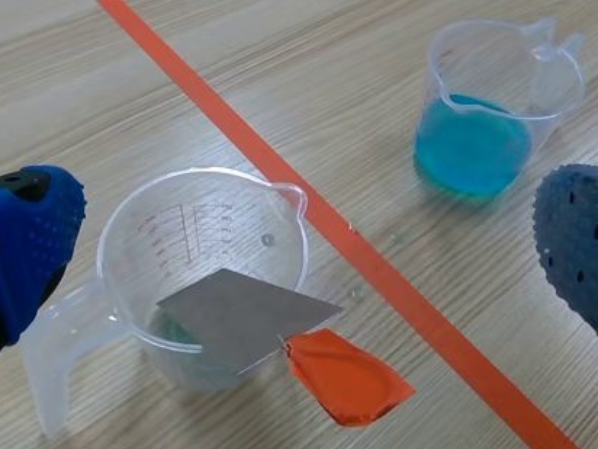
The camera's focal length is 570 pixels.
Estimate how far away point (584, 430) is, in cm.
29.2
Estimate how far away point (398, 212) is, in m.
0.38
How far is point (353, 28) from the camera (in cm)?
51.4
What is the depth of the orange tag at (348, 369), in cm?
15.3
